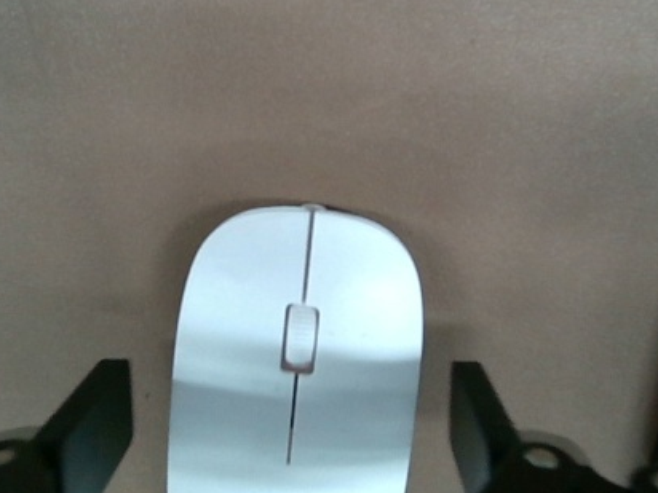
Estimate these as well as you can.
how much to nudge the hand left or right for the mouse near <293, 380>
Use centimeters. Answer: right by 0.2
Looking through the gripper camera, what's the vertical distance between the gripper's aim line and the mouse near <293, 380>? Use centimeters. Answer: up by 1.8
